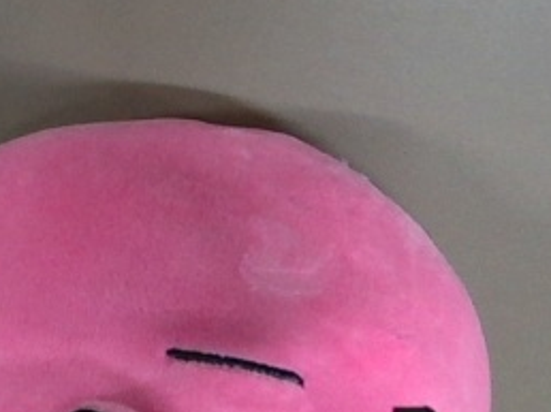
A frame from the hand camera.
<question>depth from camera for point (167,69)
(a) 0.039 meters (b) 0.146 meters (c) 0.285 meters (d) 0.075 meters</question>
<answer>(c)</answer>
<question>What distance separates point (97,244) from the camera?
(a) 0.123 meters (b) 0.202 meters</question>
<answer>(b)</answer>
<question>Which one is more in the foreground, point (404,188) or point (218,261)?
(a) point (404,188) (b) point (218,261)</question>
<answer>(b)</answer>
<question>So how far away from us is point (107,242) in this picture?
(a) 0.202 meters (b) 0.104 meters (c) 0.054 meters</question>
<answer>(a)</answer>
<question>For this image, determine the depth of point (84,308).
(a) 0.404 meters (b) 0.195 meters</question>
<answer>(b)</answer>
<question>How far is point (259,334) from me, looking through this camera?
(a) 0.202 meters (b) 0.352 meters</question>
<answer>(a)</answer>
<question>what is distance between point (167,69) and point (97,244)
(a) 0.055 meters (b) 0.101 meters</question>
<answer>(b)</answer>
